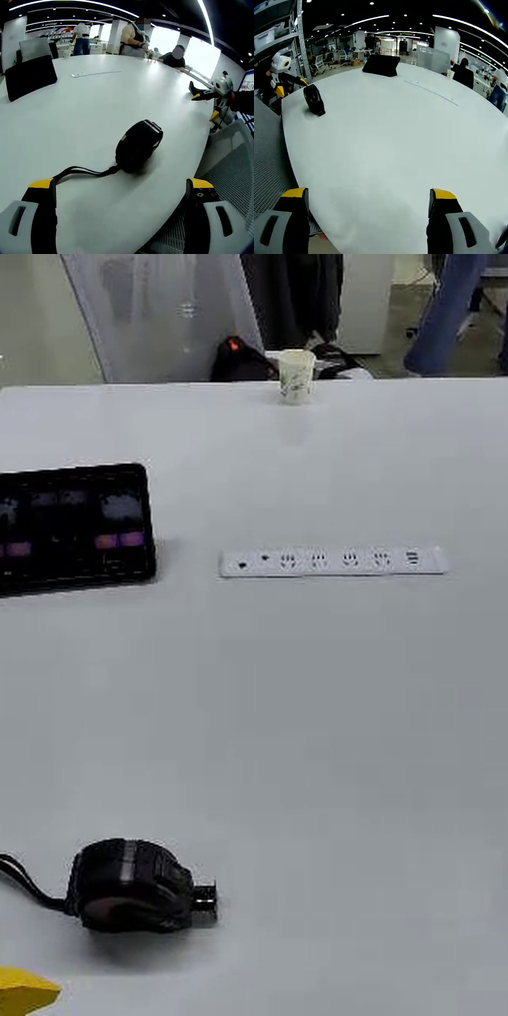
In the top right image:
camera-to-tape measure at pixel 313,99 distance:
29.4 centimeters
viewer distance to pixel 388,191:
16.3 centimeters
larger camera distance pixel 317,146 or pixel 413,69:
pixel 413,69
